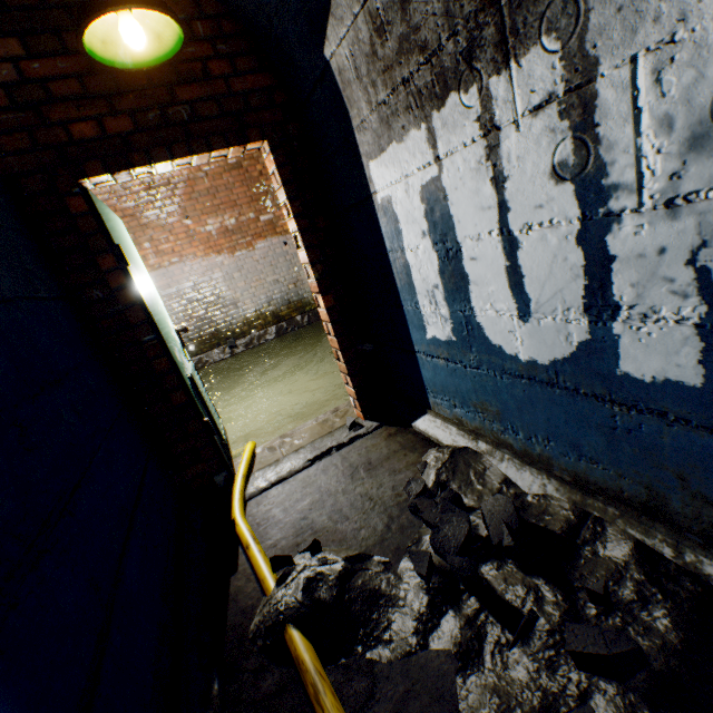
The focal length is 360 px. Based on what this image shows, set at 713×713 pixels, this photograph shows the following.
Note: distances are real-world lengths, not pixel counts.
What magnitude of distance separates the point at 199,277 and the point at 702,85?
693cm

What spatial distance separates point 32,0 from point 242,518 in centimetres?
291

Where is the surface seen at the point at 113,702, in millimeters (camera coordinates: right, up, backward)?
(-635, -903, -930)

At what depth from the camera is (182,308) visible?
656 centimetres

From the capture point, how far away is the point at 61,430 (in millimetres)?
1293

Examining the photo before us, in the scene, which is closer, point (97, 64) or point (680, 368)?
point (680, 368)

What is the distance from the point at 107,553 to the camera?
122 centimetres

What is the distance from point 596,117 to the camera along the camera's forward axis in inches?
37.0

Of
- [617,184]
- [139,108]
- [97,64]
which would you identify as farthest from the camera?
[139,108]

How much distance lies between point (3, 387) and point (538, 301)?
5.89 ft

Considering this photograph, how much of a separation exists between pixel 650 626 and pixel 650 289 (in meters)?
0.98

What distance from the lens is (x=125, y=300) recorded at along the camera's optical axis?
6.83 feet

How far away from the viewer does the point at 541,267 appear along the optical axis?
126 cm

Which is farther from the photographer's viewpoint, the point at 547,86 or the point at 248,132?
the point at 248,132

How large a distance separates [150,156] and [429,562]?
2.53 m

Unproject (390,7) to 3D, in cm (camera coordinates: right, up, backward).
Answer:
(13, 134, -137)

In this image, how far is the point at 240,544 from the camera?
2.07 metres

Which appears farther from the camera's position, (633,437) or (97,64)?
(97,64)

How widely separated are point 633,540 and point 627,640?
0.43 meters

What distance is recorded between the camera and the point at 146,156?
2010 millimetres

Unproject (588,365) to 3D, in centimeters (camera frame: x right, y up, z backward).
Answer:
(82, -3, -126)

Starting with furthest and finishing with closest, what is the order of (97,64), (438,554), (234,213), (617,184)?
(234,213), (97,64), (438,554), (617,184)

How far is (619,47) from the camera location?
843 mm
